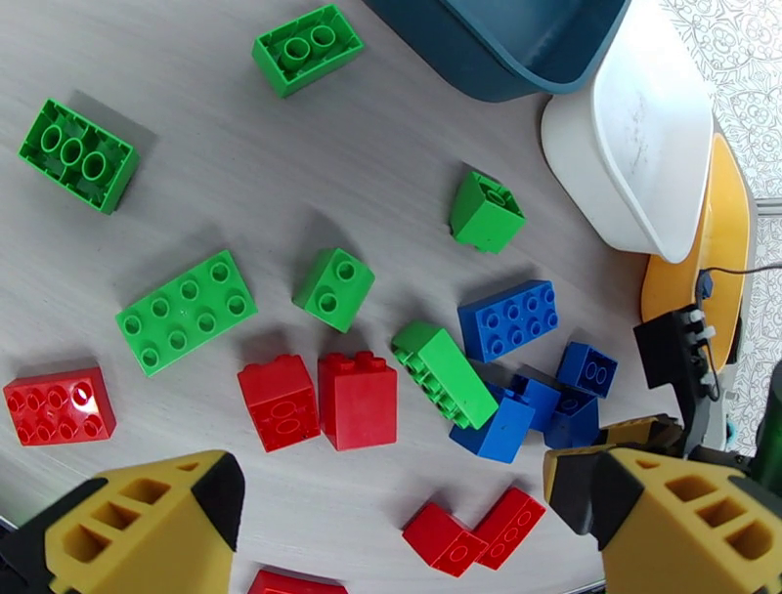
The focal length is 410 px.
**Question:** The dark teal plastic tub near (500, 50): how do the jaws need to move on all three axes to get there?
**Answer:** 46 millimeters right / 110 millimeters up / 145 millimeters forward.

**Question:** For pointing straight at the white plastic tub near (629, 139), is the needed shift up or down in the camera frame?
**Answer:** Up.

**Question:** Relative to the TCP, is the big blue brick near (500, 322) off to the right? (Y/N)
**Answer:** Y.

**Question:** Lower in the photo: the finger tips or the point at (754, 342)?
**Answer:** The finger tips.

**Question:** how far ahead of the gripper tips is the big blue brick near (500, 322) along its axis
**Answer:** 145 millimeters.

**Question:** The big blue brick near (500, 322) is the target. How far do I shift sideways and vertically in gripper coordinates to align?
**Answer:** 57 millimeters right / 42 millimeters down.

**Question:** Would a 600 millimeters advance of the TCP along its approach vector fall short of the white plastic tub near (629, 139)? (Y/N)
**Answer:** N.

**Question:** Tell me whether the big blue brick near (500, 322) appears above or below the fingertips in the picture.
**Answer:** Above.

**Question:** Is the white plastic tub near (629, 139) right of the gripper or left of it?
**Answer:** Right.

